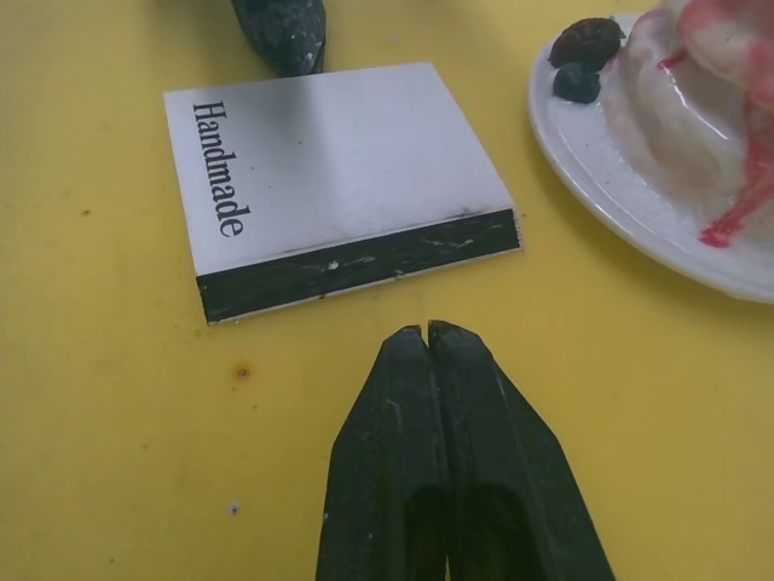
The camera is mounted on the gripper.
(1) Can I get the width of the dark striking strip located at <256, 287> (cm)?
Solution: 1.1cm
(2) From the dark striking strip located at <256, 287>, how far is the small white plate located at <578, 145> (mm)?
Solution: 100mm
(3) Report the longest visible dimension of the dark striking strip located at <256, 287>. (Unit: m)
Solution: 0.085m
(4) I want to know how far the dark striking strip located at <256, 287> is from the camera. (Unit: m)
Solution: 0.114m
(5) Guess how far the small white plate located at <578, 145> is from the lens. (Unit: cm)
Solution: 13.9cm
